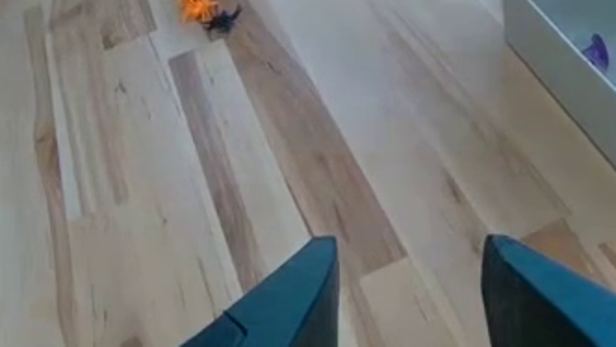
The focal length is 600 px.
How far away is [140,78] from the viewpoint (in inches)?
17.69

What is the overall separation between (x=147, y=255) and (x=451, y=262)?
0.567 feet

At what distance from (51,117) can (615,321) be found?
17.25 inches

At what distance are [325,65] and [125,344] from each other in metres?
0.216

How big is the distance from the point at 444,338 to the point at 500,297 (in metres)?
0.207

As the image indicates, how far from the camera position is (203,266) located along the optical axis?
13.52 inches

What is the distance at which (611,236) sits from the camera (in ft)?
0.976

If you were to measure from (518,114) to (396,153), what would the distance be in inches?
3.10

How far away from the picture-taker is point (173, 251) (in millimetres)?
354

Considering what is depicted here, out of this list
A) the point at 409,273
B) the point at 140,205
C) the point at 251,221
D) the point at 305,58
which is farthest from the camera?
the point at 305,58

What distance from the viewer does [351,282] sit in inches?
12.46

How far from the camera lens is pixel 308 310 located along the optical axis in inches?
2.97

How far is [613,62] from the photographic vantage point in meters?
0.357

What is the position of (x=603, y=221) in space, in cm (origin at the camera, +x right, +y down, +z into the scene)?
(15.5, 2.5, 30.3)

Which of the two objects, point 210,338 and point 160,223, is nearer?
point 210,338

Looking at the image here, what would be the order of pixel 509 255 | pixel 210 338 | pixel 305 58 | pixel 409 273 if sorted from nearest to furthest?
pixel 210 338 → pixel 509 255 → pixel 409 273 → pixel 305 58

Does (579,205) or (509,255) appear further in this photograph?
(579,205)

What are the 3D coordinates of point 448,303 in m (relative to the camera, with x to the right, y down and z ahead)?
(0.070, 0.065, 0.298)

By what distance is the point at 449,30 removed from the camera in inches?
16.21

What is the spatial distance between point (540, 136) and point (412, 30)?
0.127 m

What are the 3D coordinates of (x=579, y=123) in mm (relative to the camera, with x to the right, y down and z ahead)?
(159, -29, 339)

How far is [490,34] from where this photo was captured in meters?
0.401
